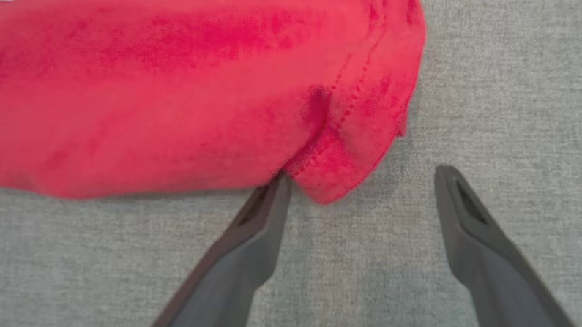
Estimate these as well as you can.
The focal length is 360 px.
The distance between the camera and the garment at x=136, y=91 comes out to 12.9cm.
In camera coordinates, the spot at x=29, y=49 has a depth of 13.7cm.
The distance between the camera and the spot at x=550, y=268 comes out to 10.4cm.
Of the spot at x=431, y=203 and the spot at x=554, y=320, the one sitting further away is the spot at x=431, y=203.
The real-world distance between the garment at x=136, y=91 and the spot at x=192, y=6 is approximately 3.4cm.
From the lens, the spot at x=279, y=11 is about 11.7cm away.
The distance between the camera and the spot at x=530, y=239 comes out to 10.6cm.
